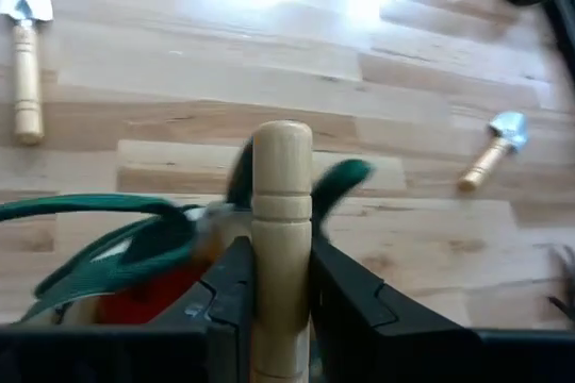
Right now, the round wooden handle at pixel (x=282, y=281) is 20 millimeters from the gripper tips.
